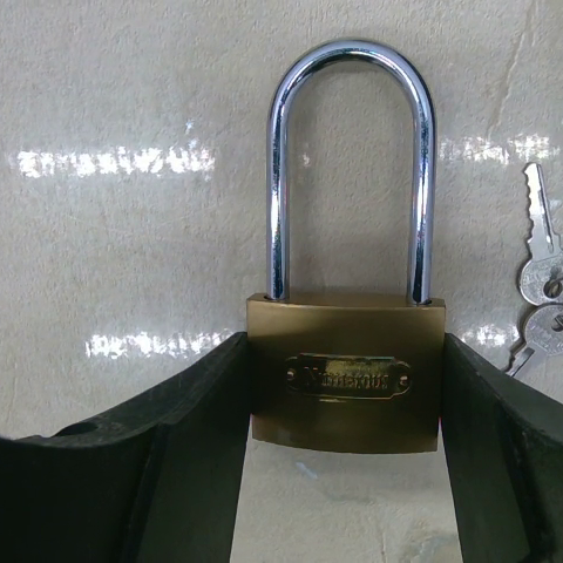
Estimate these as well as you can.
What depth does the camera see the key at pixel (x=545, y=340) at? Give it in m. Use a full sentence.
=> The key at pixel (x=545, y=340) appears at a camera distance of 0.151 m.
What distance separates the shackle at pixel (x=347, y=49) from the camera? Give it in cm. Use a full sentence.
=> From where the picture was taken, the shackle at pixel (x=347, y=49) is about 12.1 cm away.
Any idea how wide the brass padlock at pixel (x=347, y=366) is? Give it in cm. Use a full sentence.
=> A grasp on the brass padlock at pixel (x=347, y=366) requires a jaw opening of about 4.6 cm.
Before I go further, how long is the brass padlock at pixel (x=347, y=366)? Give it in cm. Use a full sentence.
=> Lengthwise, the brass padlock at pixel (x=347, y=366) comes in at around 11.4 cm.
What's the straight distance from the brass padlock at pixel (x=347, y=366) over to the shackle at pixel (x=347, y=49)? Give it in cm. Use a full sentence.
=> The distance of the brass padlock at pixel (x=347, y=366) from the shackle at pixel (x=347, y=49) is about 8.6 cm.
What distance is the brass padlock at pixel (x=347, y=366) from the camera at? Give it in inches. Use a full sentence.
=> In camera coordinates, the brass padlock at pixel (x=347, y=366) has a depth of 5.2 in.
